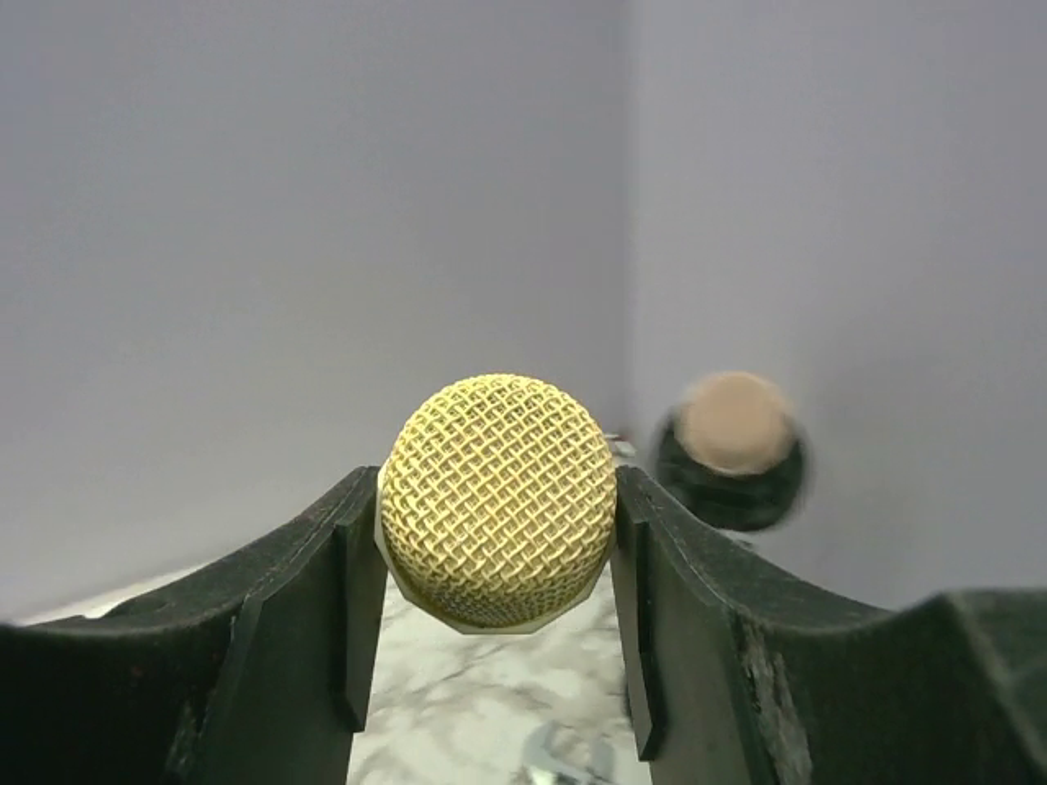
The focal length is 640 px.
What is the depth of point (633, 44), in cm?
55.7
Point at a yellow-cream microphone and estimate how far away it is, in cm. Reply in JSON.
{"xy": [496, 478], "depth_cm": 11.9}
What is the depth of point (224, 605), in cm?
7.1
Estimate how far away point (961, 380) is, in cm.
35.2
